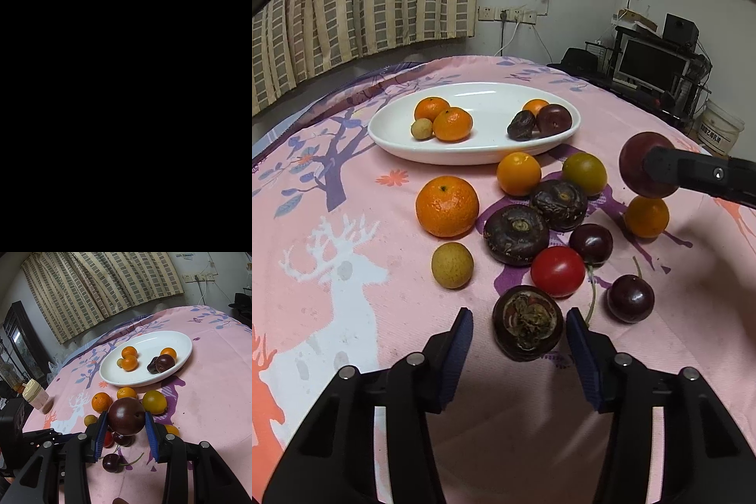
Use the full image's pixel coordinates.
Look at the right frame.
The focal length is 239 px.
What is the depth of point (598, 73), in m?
0.970
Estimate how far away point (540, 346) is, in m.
0.109
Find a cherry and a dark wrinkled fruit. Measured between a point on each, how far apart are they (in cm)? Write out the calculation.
Cherry: at (631, 299), depth: about 12.1 cm
Dark wrinkled fruit: at (528, 328), depth: about 11.0 cm
Gap across the image: about 5.9 cm
Depth gap = 12.1 - 11.0 = 1.1 cm
Straight-line distance = sqrt(gap across the image^2 + depth gap^2) = sqrt(5.9^2 + 1.1^2) = 6.0 cm
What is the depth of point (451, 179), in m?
0.152
